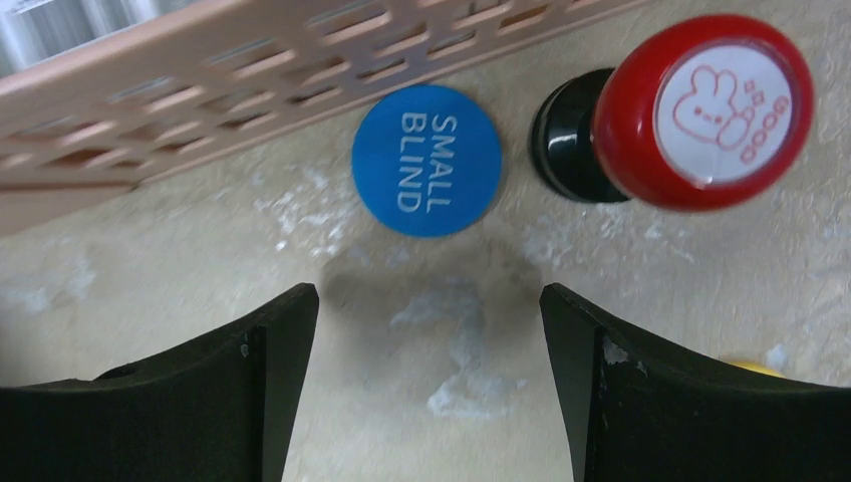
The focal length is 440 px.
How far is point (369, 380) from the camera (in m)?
0.165
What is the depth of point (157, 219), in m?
0.156
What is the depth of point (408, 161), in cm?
14.5
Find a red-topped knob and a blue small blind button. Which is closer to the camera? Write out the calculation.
Red-topped knob: pixel (701, 119), depth ≈ 7.3 cm
Blue small blind button: pixel (427, 153), depth ≈ 14.4 cm
Comparison: 7.3 < 14.4
Answer: red-topped knob
